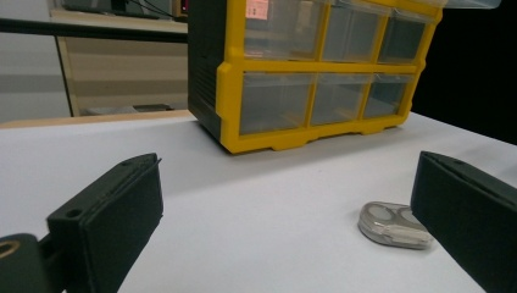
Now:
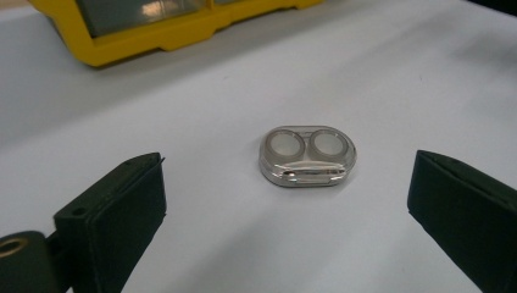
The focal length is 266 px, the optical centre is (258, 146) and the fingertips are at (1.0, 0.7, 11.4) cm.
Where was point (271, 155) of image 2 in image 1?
[370, 217]
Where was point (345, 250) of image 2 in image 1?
out of view
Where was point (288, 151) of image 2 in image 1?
[383, 217]
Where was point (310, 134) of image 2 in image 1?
[397, 209]
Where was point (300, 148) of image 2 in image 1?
[392, 217]
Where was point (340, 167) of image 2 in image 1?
[426, 234]
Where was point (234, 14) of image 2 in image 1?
[321, 132]
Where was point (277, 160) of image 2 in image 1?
[376, 221]
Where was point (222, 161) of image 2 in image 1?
[330, 221]
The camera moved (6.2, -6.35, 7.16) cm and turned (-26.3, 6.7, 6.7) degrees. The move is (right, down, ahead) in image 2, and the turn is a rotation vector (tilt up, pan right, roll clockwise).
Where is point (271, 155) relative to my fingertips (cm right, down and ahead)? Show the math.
Match in image 1: (370, 217)
Lens distortion: small
Corrected for the turn = (370, 217) rotated by (26.3, -6.7, -6.7) degrees = (334, 81)
Disparity in y = 81 - 155 = -74 px
Pixels from centre = 81 - 146 = -65 px
Depth = (focal length * move down - pixels from centre * move ahead) / disparity = (266 * (-6.35) - (-65) * 7.16) / (-74) = (-1689.1 - (-465.4)) / (-74) = -1223.7 / (-74) = 16.5 cm
Right of the camera = (x - centre x) * depth / focal length = (271 - 258) * 16.5 / 266 = 0.8 cm
Down from the camera = (y - centre y) * depth / focal length = (155 - 146) * 16.5 / 266 = 0.6 cm
Offset = (right, down, depth) - fingertips = (0.8, 0.6, 16.5) - (1.0, 0.7, 11.4) = (-0.2, -0.1, 5.1) cm
Would the fingertips close on that exact spot? no
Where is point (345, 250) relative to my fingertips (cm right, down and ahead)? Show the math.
Match in image 1: out of view, so can't triangulate
Depth ≈ 15.0 cm
Right of the camera = (x - centre x) * depth / focal length = (345 - 258) * 15.0 / 266 = 4.9 cm
Down from the camera = (y - centre y) * depth / focal length = (250 - 146) * 15.0 / 266 = 5.9 cm
Offset = (right, down, depth) - fingertips = (4.9, 5.9, 15.0) - (1.0, 0.7, 11.4) = (3.9, 5.2, 3.6) cm
Would the fingertips close on that exact spot? no
